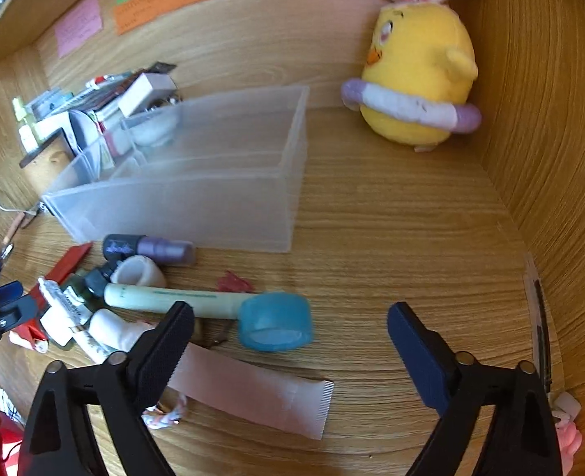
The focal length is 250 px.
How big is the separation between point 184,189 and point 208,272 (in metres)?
0.07

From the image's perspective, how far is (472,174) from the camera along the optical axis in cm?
22.4

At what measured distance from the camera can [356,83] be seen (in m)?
0.21

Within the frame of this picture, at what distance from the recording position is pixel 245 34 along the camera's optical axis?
28.0cm

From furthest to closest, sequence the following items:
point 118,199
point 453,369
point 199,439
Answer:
1. point 118,199
2. point 199,439
3. point 453,369

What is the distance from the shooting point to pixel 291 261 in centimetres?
18.0

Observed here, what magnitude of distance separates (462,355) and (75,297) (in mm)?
226

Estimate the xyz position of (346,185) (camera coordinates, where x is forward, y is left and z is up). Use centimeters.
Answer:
(22.8, -5.0, 4.9)

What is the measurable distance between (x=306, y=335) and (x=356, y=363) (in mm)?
38

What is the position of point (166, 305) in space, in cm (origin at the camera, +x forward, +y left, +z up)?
(13.4, 7.4, -4.0)

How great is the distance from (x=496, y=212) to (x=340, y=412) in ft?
0.72

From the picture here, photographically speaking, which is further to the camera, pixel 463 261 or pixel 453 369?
pixel 463 261

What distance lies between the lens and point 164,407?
0.11 metres

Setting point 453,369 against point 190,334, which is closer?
point 453,369

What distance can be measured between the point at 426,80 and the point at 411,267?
0.17 metres

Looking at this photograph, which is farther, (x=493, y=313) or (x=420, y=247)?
(x=420, y=247)

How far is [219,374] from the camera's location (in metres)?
0.11

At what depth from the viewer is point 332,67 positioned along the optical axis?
1.019ft

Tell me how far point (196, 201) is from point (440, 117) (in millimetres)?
203

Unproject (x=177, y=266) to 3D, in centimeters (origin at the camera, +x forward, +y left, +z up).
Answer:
(18.6, 9.1, -2.3)

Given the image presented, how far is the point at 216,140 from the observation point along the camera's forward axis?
0.29 meters

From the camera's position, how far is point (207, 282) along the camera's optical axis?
0.570ft

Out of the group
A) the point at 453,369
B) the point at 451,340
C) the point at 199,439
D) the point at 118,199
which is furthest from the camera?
the point at 118,199
